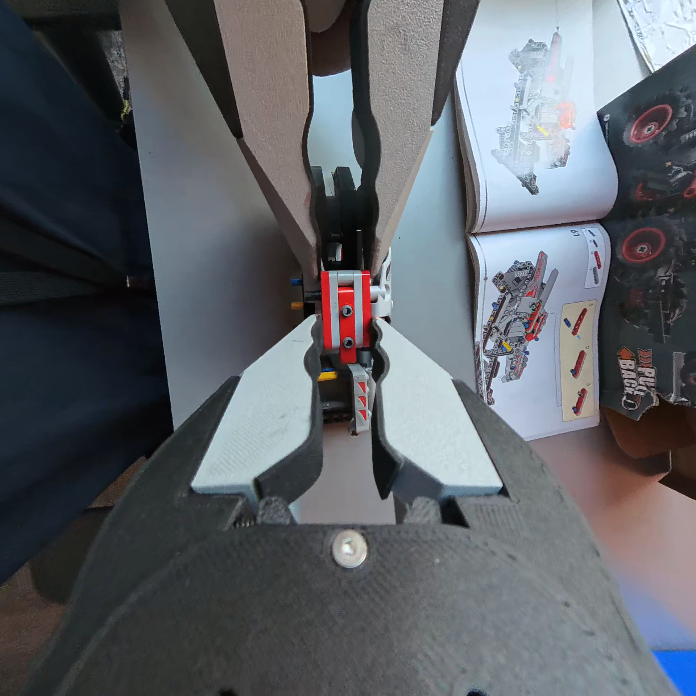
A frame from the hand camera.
From the camera's viewpoint, the closer of pixel 565,327 and the red block located at 344,312 is the red block located at 344,312.
In the comparison between pixel 129,439 and pixel 4,317, the closer to the camera is pixel 4,317.
The camera sees pixel 638,57 at a depth of 25.4 cm.
The camera sees pixel 572,416 at a depth of 28.1 cm.
